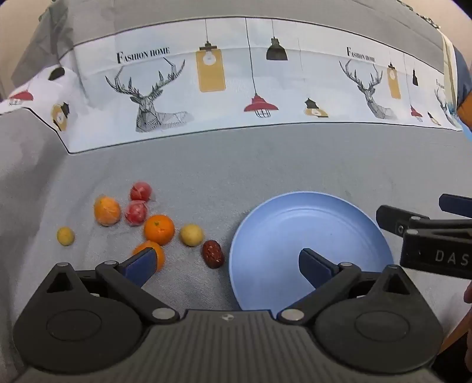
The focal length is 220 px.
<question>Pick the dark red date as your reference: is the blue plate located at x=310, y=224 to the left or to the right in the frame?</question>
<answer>right</answer>
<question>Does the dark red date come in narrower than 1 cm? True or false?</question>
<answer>false</answer>
